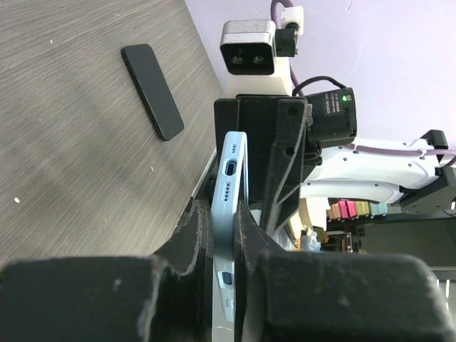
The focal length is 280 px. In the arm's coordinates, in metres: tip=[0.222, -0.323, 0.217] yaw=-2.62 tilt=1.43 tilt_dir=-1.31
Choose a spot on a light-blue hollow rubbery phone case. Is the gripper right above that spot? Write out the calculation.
Light-blue hollow rubbery phone case: at (233, 159)
Going straight down, the gripper lands at: (14, 238)
Gap right in the picture: about -0.016 m (measured in the arm's xy plane; from this camera angle, the point appears right of the landing spot)
Gap up in the picture: about 0.018 m
Picture right, in the arm's axes = (cos(yaw), sin(yaw)) = (cos(-2.62), sin(-2.62)) = (-0.867, -0.498)
Picture up, in the arm's axes = (-sin(yaw), cos(yaw)) = (0.498, -0.867)
Move = gap right * picture right + gap up * picture up = -0.016 * (-0.867, -0.498) + 0.018 * (0.498, -0.867) = (0.023, -0.008) m
Goal = tip + move = (0.222, -0.323) + (0.023, -0.008) = (0.245, -0.331) m
Distance to move = sqrt(0.023^2 + (-0.008)^2) = 0.024 m
Lined up (within 0.02 m)? 0.024 >= 0.02, so no
